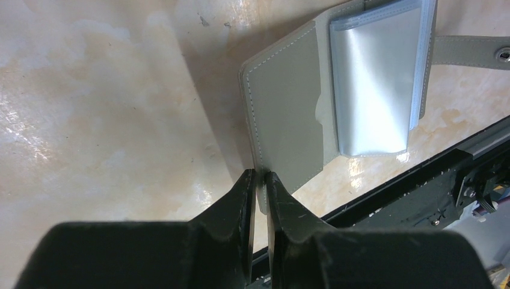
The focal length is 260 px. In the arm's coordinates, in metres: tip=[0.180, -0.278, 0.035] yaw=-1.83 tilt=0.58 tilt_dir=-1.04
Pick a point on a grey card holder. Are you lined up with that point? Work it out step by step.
Grey card holder: pixel (285, 75)
Going straight down, the gripper lands at: (244, 159)
Error right in the picture ≈ 0.016 m
Error up in the picture ≈ 0.056 m
Picture right, in the arm's axes = (cos(yaw), sin(yaw)) = (cos(-1.83), sin(-1.83)) = (-0.256, -0.967)
Picture up, in the arm's axes = (-sin(yaw), cos(yaw)) = (0.967, -0.256)
Move = error right × picture right + error up × picture up = 0.016 × (-0.256, -0.967) + 0.056 × (0.967, -0.256) = (0.050, -0.030) m
Target = tip + move = (0.180, -0.278) + (0.050, -0.030) = (0.230, -0.308) m
Length of the move = √(0.050² + (-0.030)²) = 0.058 m
Lined up (within 0.02 m)? 0.058 ≥ 0.02, so no
